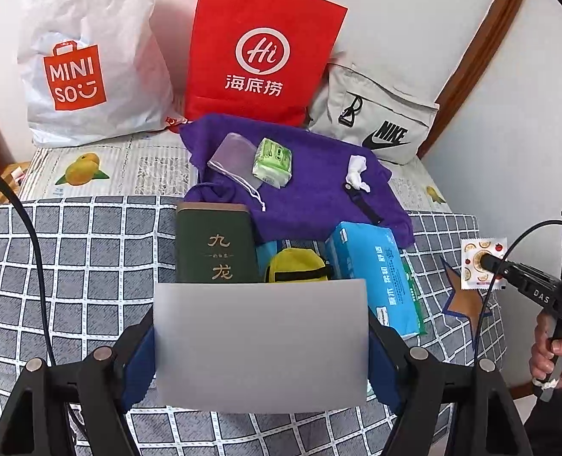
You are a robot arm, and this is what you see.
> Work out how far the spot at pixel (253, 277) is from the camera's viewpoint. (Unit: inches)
9.5 in from the camera.
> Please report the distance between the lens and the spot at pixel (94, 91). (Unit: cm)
The camera is 24.2 cm from the spot at pixel (94, 91).
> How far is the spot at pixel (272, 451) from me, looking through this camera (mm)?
194 mm.
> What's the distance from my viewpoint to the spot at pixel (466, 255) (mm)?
It's about 266 mm away.
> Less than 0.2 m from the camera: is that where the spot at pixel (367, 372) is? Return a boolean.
True
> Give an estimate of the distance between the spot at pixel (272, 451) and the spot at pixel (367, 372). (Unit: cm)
roughly 20.2 cm
